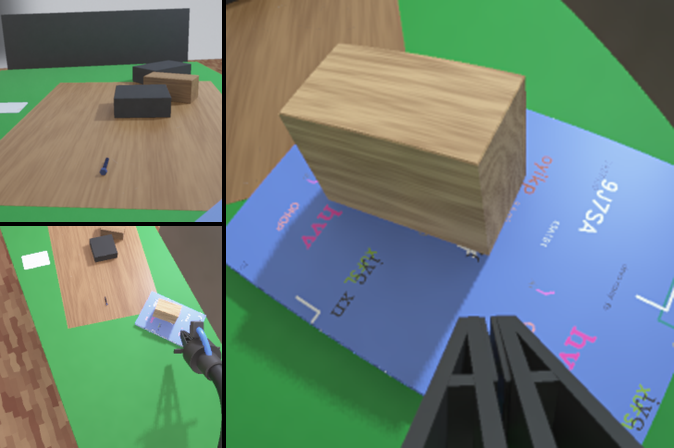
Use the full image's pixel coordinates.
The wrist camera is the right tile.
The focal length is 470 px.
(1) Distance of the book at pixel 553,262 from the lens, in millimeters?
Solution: It's about 166 mm away.
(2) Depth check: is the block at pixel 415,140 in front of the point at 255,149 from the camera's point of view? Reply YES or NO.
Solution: YES
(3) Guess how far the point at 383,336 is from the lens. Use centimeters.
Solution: That's 15.9 cm.
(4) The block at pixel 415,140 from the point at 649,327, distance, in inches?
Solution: Looks like 3.9 in.
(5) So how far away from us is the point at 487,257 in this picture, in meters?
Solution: 0.171 m, roughly.
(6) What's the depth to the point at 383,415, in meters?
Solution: About 0.155 m from the camera.
